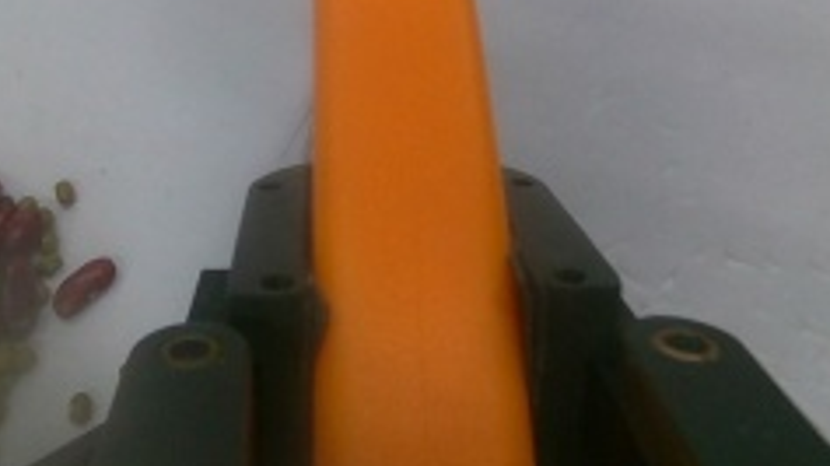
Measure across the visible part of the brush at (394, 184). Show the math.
Actual span ≈ 2.2 cm
Edge pixels: (314, 190), (502, 177)
Apparent span = √((502 − 314)² + (190 − 177)²) = 188 px
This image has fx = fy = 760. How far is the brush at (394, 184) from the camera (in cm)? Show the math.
Distance = focal length × actual span / apparent span = 760 × 2.2 / 188 = 8.9 cm
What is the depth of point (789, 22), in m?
0.179
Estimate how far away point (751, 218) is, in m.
0.158
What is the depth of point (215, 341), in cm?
7.3
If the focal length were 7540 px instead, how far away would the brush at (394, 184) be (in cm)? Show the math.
Distance = focal length × actual span / apparent span = 7540 × 2.2 / 188 = 88.2 cm
